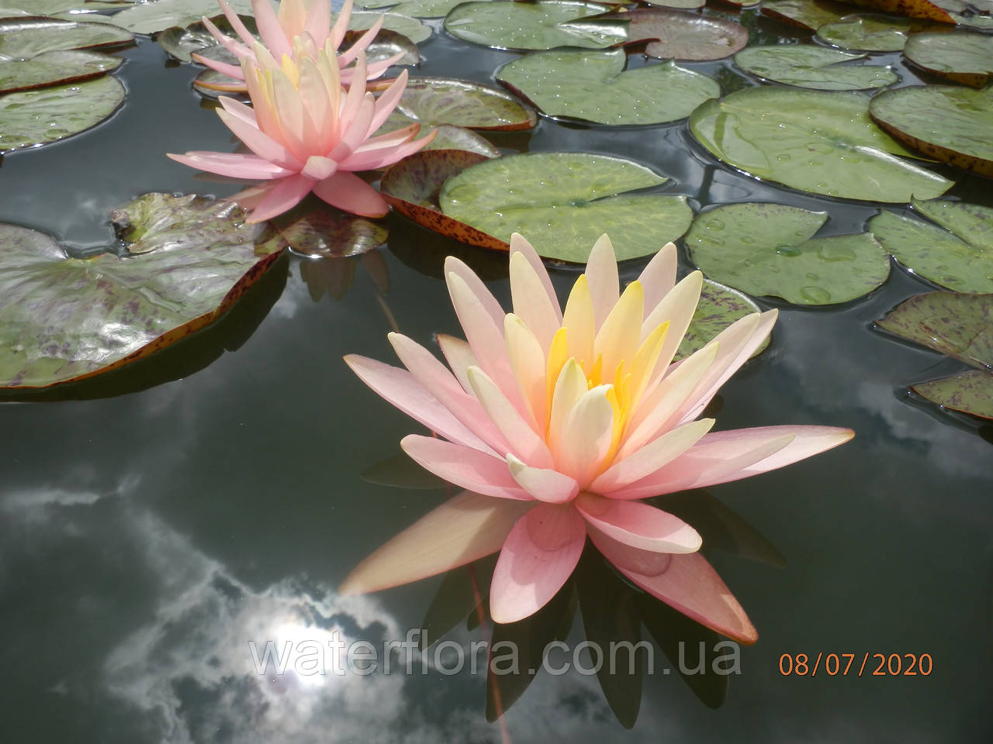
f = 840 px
How far is the surface at <907, 596> from where the picture was taken?
~23.6 centimetres
what is distance of the pink petal at <438, 542> to the camera
~23.5 centimetres
How far away from the viewer does the green lily pad at <811, 144> sit?
~43.7 centimetres
How far off is the surface at <248, 366> from whoever took this picture?
~30.6 centimetres
What's the range from the camera to the large pink water lily at <576, 436>?
~21.5 centimetres
Roughly how far is the surface at <907, 596> from the surface at <248, 366> in the actual scene?
~22.6 centimetres
Based on this photo, what's the distance between the large pink water lily at <576, 436> and the green lily pad at <811, 144>?
~29.6 centimetres
